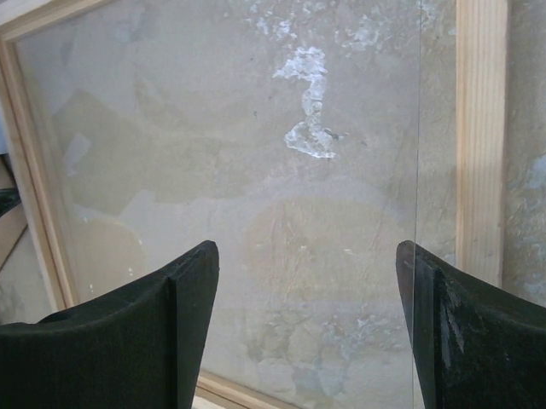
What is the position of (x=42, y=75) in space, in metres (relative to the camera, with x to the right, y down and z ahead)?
(-0.208, -0.117, 0.358)

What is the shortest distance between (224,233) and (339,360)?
115 mm

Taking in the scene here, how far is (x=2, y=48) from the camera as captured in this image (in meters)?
0.372

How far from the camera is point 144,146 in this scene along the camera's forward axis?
29.6 centimetres

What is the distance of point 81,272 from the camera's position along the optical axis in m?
0.407

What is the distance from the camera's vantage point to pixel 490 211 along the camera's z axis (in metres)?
0.159

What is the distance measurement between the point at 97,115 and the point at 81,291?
0.203 m

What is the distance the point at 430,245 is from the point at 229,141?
13.9 centimetres

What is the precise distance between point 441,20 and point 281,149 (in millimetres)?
106

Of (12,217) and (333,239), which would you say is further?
(12,217)

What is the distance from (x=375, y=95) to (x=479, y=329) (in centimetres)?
13.4

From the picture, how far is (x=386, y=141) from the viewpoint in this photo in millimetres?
182

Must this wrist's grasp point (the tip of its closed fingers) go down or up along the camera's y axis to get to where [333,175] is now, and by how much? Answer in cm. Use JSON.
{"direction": "up", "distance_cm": 3.4}

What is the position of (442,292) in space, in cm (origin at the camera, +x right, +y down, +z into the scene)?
(4.5, 2.4, 9.4)

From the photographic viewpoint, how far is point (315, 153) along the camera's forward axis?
208 mm

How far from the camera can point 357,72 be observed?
18.3 cm

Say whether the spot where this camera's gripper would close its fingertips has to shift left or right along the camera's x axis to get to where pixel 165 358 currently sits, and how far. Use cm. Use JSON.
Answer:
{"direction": "left", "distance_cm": 4.2}

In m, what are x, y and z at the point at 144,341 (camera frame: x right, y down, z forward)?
(-0.029, 0.031, 0.086)

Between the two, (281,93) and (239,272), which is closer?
(281,93)

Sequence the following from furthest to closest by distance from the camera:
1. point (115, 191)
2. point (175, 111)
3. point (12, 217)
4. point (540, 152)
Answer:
point (12, 217) → point (115, 191) → point (175, 111) → point (540, 152)

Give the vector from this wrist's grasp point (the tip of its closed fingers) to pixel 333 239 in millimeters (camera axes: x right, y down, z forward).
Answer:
(22, 2, 65)

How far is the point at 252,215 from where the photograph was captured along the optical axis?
0.246m

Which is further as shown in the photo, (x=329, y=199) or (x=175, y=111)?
(x=175, y=111)

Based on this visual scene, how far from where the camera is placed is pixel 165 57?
0.852ft

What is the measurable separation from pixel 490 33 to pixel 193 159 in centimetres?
19.4

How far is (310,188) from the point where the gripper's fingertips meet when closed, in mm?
72

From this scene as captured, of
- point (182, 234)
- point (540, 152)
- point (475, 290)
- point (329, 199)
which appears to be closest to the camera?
point (475, 290)
